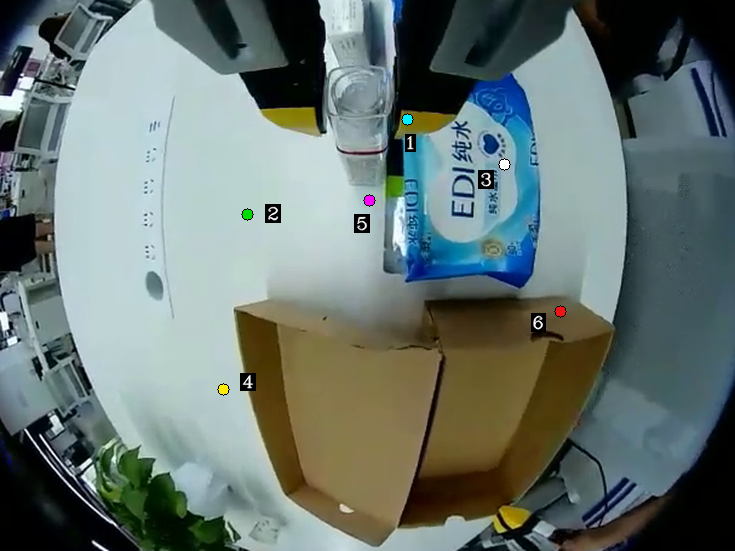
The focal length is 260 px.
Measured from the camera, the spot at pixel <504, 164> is 15.9 centimetres away.
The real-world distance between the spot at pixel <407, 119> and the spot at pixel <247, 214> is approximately 18.7 centimetres.
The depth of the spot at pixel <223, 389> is 27.4 centimetres.
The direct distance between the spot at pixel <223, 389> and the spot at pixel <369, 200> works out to 29.5 centimetres.
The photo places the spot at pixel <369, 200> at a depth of 20.9 centimetres.
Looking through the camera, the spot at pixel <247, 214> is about 22.0 centimetres away.
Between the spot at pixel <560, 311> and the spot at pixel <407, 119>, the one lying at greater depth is the spot at pixel <560, 311>.
